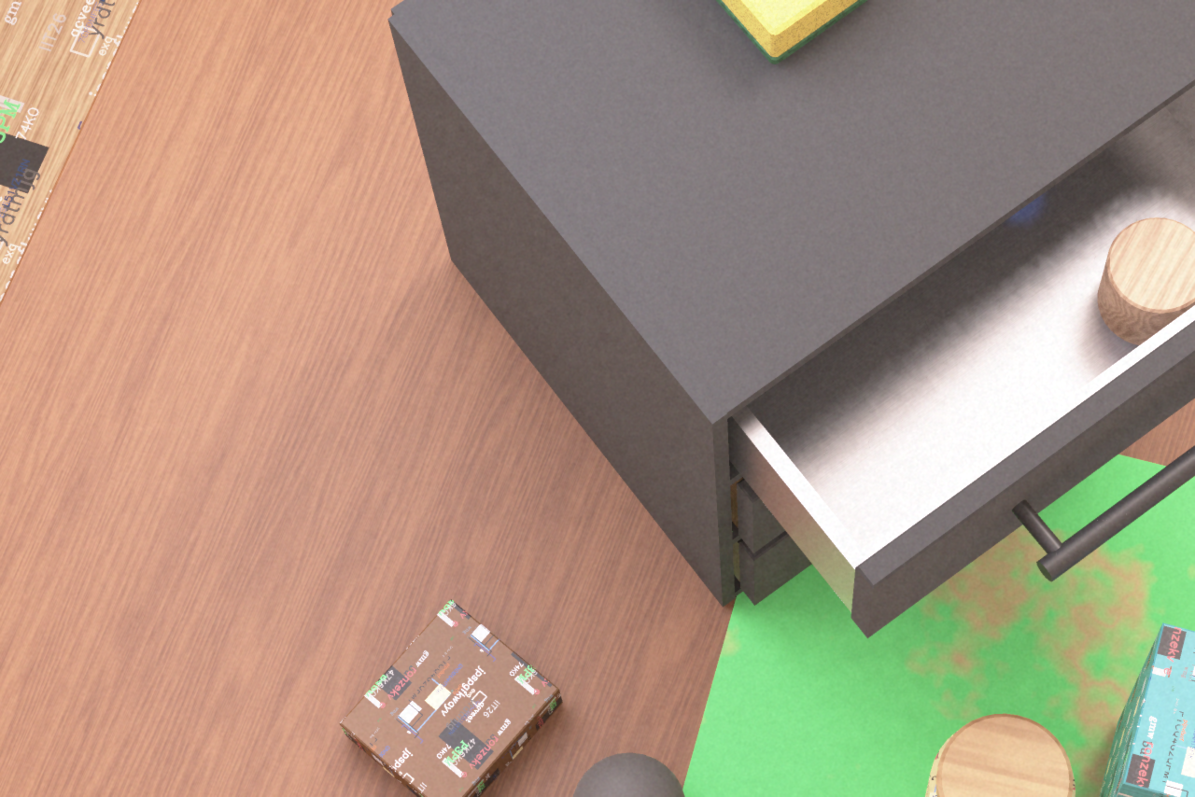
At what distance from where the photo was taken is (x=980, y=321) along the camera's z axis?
4.469 ft

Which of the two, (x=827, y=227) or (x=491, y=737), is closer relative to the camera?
(x=827, y=227)

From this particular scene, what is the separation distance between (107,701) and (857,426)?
43.3 centimetres

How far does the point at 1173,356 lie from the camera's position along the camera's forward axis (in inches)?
49.94

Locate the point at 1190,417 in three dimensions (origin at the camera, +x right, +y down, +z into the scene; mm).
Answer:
(308, 10, 1545)

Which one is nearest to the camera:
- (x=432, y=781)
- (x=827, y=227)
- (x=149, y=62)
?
(x=827, y=227)

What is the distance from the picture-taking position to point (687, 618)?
152.3 cm

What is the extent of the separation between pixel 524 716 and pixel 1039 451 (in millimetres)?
343

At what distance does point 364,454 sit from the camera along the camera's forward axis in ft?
5.13

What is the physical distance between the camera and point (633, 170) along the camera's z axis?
1.30m

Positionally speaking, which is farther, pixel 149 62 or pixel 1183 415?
pixel 149 62

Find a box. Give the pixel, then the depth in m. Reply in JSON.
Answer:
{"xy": [452, 709], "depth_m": 1.482}

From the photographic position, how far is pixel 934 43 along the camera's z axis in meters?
1.31

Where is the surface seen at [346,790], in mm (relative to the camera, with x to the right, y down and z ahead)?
(-127, 198, 1502)

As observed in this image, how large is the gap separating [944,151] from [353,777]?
0.46m

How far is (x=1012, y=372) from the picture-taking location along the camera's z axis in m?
1.35

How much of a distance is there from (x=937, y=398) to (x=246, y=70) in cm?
49.1

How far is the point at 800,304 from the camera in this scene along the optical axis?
1.27m
